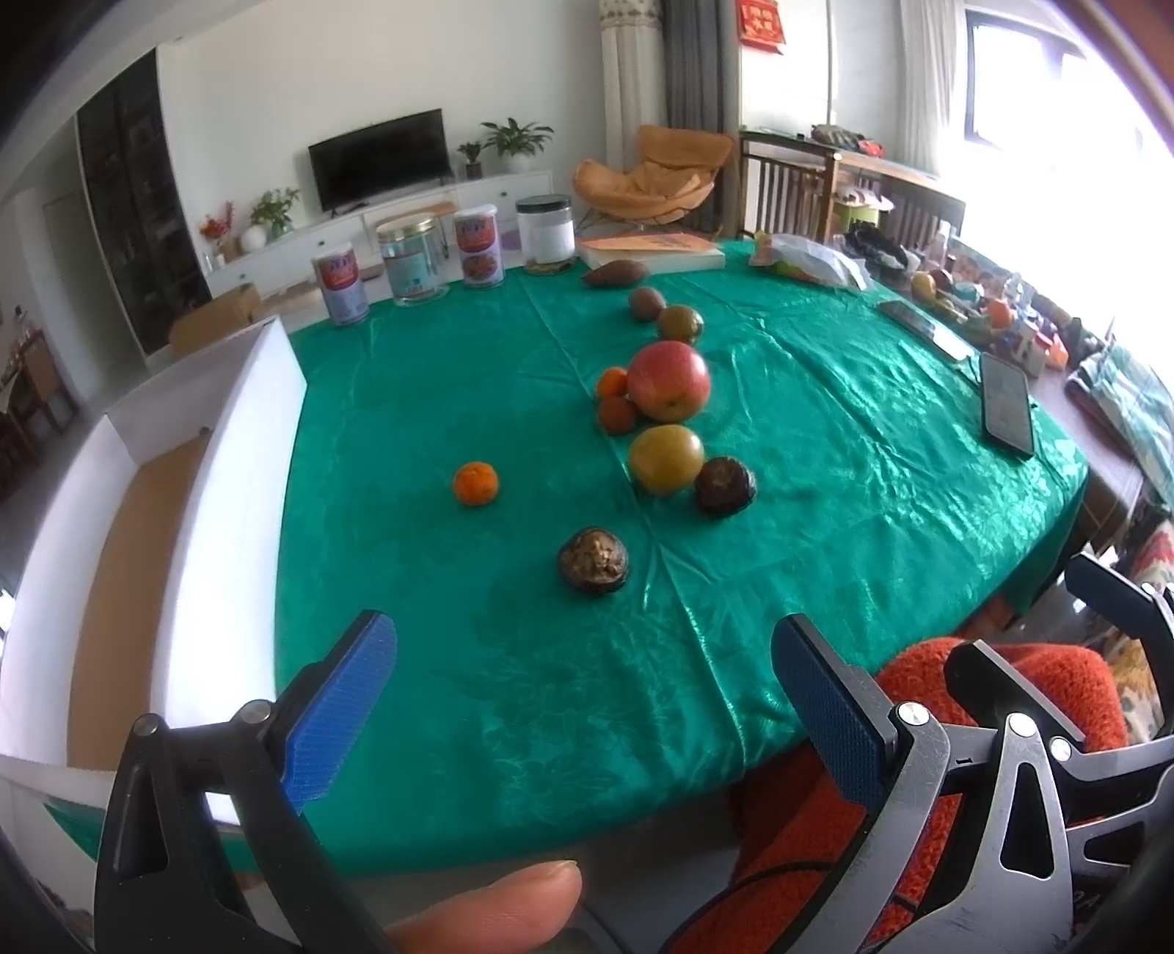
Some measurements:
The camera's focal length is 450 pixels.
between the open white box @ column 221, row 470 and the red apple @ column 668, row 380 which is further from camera The red apple is deeper.
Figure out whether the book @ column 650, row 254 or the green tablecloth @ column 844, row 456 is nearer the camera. the green tablecloth
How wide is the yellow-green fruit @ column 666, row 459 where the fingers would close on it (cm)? Around 5.2 cm, I'd say.
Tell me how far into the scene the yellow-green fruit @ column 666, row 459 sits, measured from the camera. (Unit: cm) The camera is 28.7 cm from the yellow-green fruit @ column 666, row 459.
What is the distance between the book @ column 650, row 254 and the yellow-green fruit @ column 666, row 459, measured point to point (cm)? 45.1 cm
